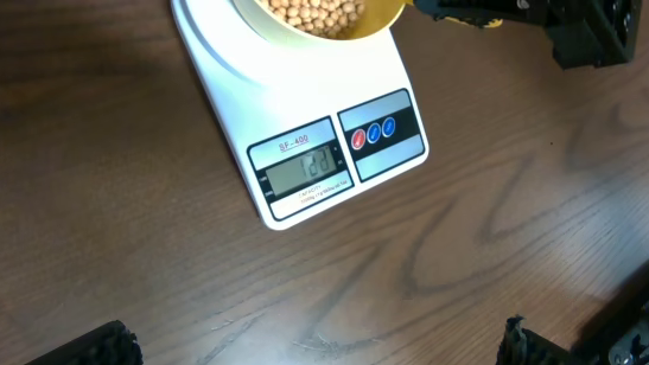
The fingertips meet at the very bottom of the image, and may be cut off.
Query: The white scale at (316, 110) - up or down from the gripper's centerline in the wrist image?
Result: up
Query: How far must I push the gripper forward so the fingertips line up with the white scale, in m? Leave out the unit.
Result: 0.208
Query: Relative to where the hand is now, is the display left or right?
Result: left
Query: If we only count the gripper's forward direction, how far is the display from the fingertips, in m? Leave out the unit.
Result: 0.188
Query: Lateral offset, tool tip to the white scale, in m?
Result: left 0.004
